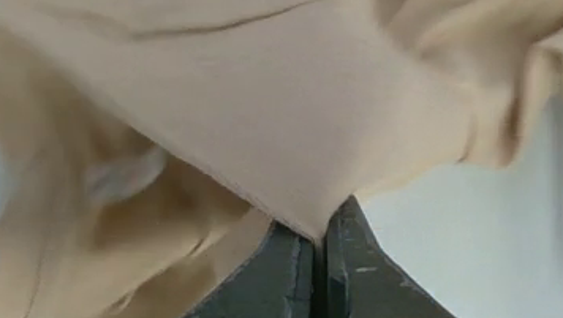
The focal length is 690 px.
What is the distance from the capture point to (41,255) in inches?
11.38

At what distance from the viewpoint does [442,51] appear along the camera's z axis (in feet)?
1.128

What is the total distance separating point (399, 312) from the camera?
8.4 cm

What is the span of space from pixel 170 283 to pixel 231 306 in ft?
0.724

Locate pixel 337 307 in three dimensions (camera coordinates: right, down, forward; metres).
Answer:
(0.007, 0.019, 0.088)

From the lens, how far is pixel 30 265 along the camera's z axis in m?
0.288

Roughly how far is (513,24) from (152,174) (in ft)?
0.677

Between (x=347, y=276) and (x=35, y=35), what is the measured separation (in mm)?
229

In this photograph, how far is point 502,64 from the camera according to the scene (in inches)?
14.07

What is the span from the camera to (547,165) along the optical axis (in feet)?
1.497

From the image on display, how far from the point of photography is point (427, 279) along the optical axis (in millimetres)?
403

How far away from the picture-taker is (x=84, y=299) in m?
0.284

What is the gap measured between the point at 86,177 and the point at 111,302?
55mm

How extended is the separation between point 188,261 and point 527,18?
0.220 meters

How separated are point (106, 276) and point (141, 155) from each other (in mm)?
53

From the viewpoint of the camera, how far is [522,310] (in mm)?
438

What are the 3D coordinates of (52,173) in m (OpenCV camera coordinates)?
(-0.097, 0.006, 0.300)

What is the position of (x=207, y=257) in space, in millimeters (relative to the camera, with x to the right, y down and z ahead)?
(-31, 42, 302)
